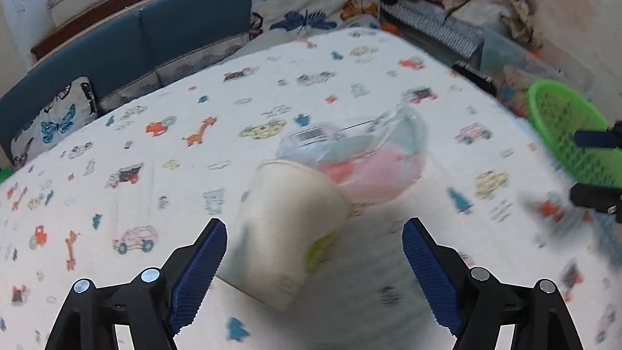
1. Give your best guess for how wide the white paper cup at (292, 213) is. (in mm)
58 millimeters.
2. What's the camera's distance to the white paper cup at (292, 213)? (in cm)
14.9 centimeters.
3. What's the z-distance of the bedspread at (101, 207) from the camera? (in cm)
21.9 centimeters.
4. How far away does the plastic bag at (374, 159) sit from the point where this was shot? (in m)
0.206 meters.
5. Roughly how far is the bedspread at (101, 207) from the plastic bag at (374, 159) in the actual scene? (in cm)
28.7 centimeters.
